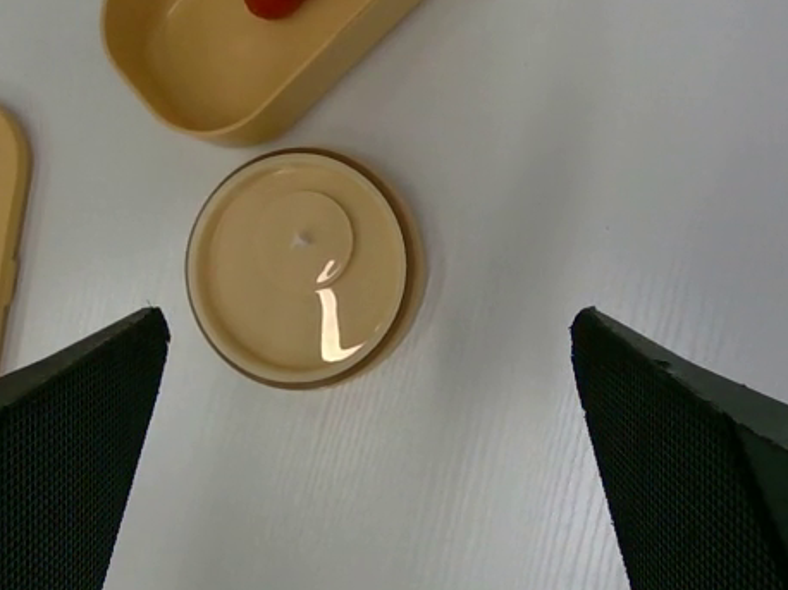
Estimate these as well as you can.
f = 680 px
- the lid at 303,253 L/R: left
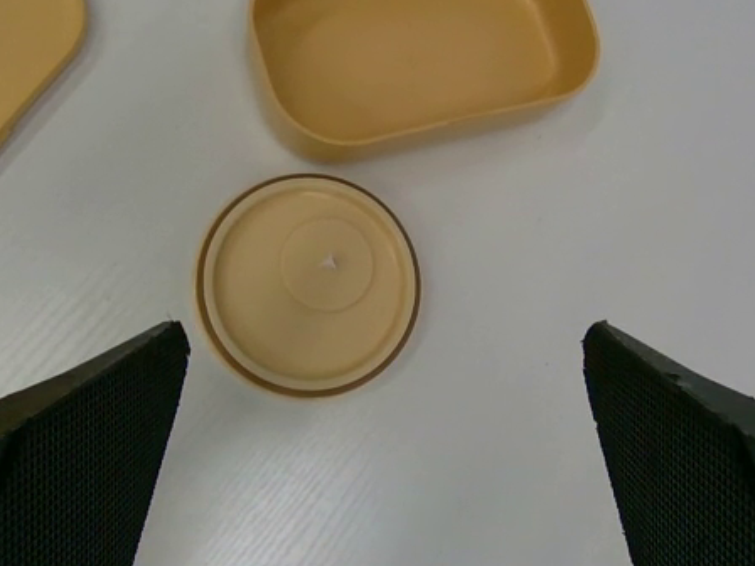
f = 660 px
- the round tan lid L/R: left
